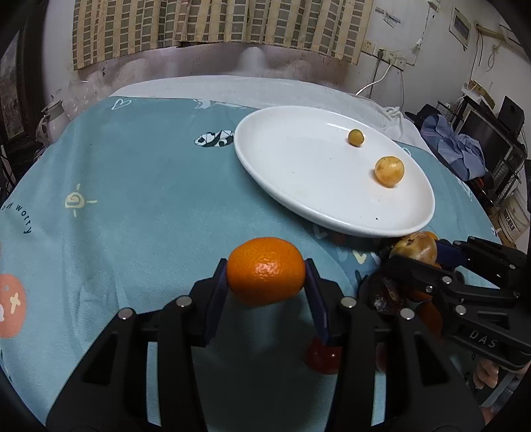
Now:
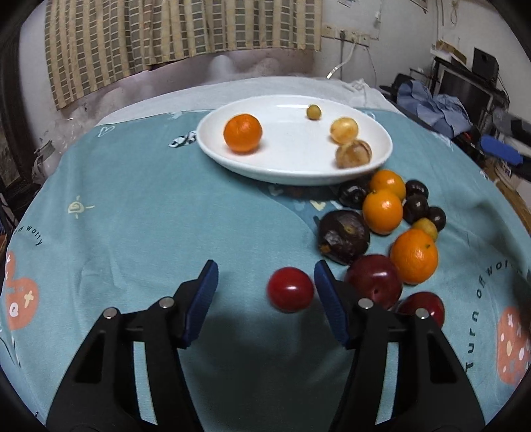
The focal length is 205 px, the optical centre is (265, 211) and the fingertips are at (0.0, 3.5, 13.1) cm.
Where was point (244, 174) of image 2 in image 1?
[288, 207]
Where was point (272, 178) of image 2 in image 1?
[318, 221]
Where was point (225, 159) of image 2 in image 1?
[266, 182]
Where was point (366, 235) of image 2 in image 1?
[404, 301]
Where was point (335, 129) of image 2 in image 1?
[383, 167]
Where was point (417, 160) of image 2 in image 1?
[446, 215]
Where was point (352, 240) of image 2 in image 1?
[395, 307]
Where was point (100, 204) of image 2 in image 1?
[105, 200]
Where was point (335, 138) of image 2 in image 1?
[379, 176]
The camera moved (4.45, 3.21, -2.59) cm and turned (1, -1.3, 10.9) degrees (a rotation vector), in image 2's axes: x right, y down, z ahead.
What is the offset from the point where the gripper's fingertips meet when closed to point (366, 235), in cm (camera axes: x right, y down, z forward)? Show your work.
Same point in image 1: (404, 301)
Lens distortion: too large to triangulate
Depth ~ 14.2 cm
Right of the camera ~ 7.7 cm
Down from the camera ~ 1.8 cm
Offset = (right, down, depth) - fingertips = (7.7, 1.8, 14.2) - (0.0, 3.5, 13.1) = (7.7, -1.7, 1.1) cm
Would the fingertips close on that exact spot? no
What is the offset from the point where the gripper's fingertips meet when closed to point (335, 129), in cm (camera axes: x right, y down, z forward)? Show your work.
Same point in image 1: (383, 167)
Lens distortion: too large to triangulate
Depth ~ 24.0 cm
Right of the camera ~ 9.0 cm
Down from the camera ~ -10.6 cm
Offset = (right, down, depth) - fingertips = (9.0, -10.6, 24.0) - (0.0, 3.5, 13.1) = (9.0, -14.1, 10.9) cm
Would the fingertips close on that exact spot? no
